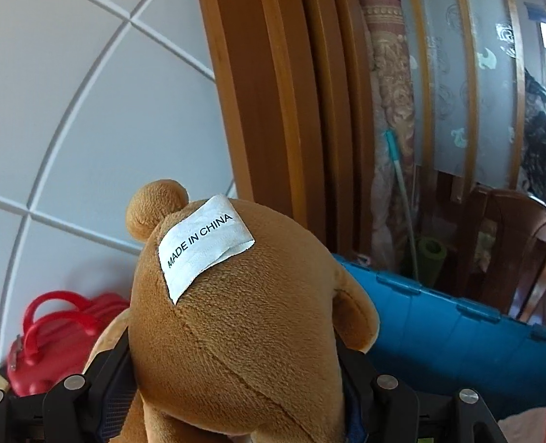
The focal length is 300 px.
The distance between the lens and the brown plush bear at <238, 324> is 3.0 in.
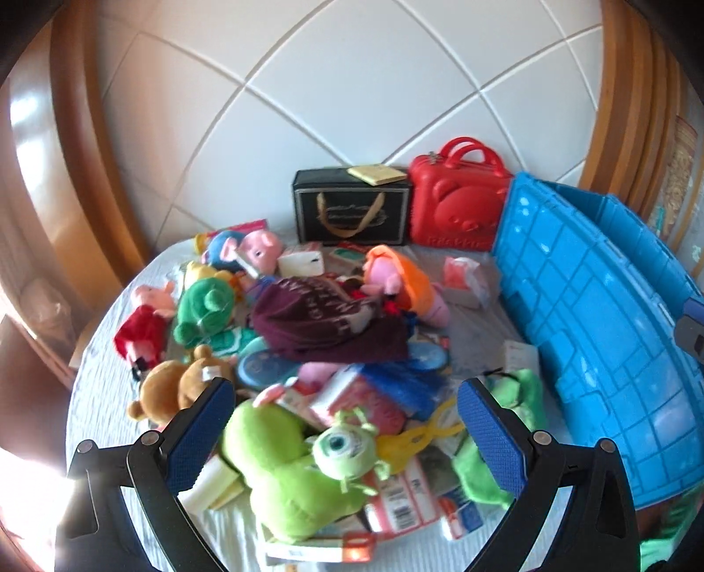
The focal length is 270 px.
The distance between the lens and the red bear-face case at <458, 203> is 22.3 in.
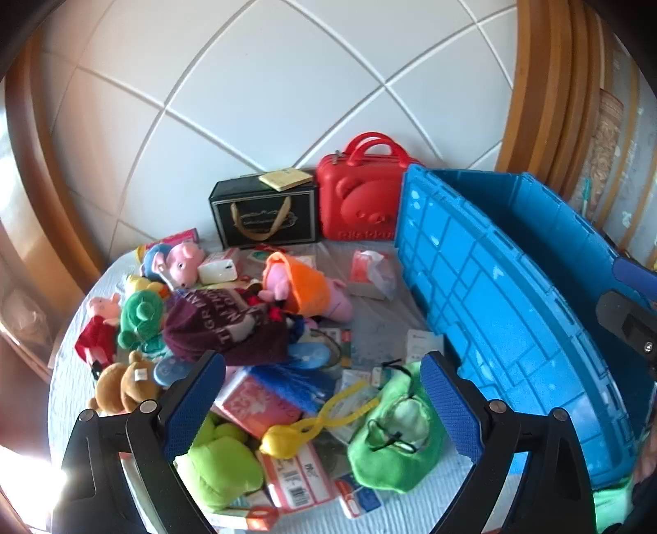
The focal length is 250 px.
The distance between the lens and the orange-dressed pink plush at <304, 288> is 16.6 in.
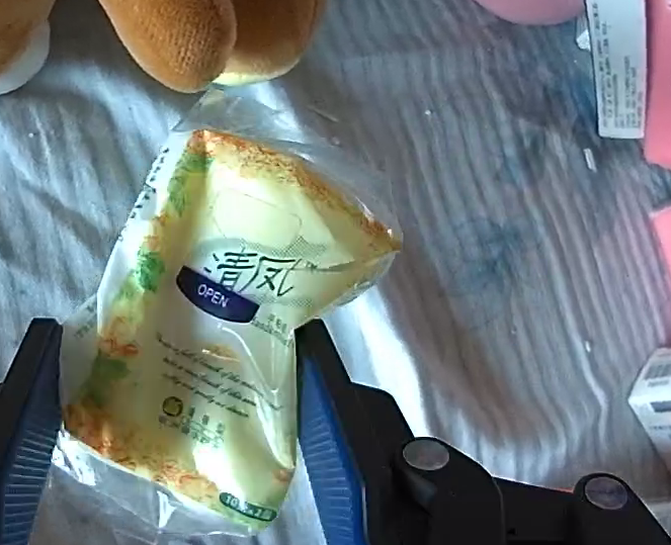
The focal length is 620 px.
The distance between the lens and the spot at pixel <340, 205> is 4.2 in.
